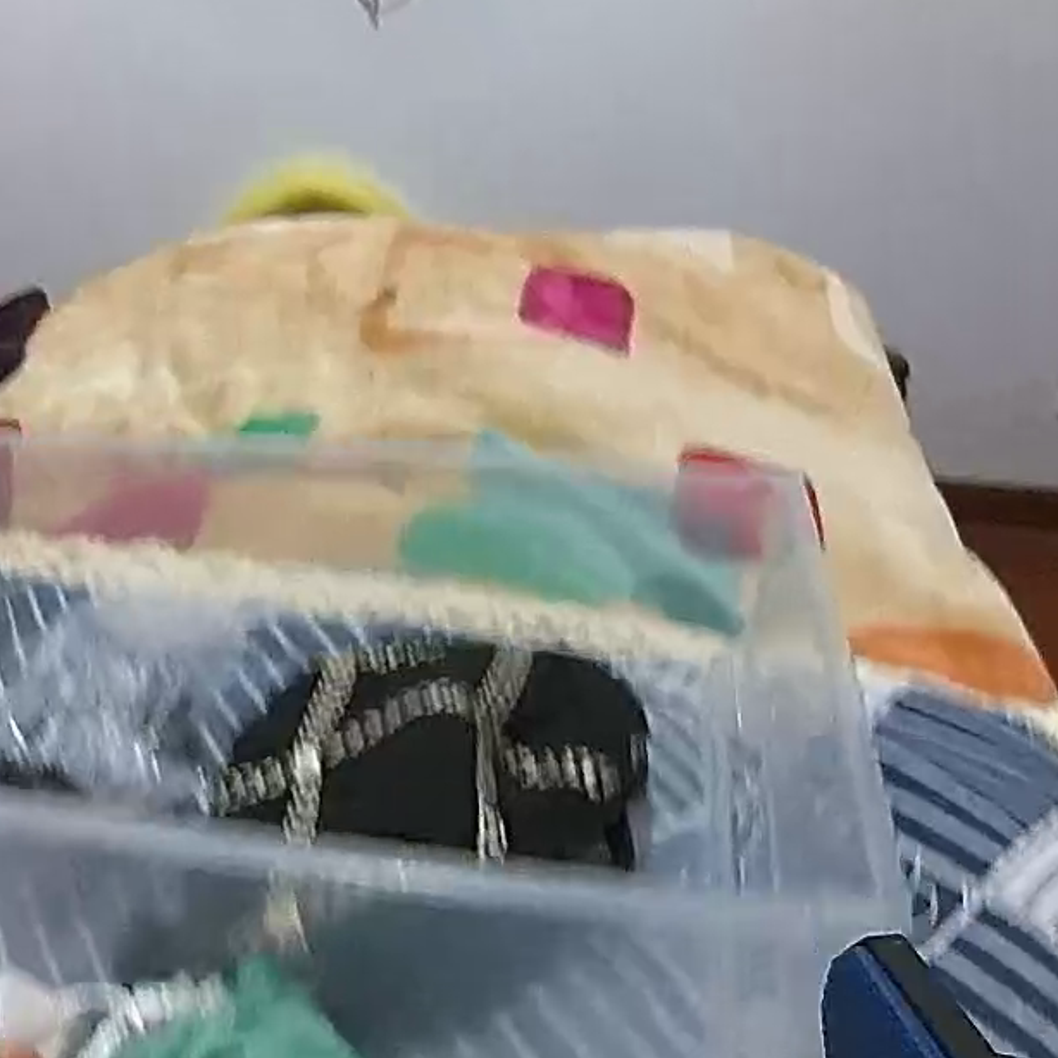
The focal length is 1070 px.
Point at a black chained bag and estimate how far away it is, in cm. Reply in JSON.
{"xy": [435, 755], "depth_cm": 22.8}
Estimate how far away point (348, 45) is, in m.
1.332
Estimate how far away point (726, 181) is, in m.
1.385
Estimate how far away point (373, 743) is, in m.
0.239
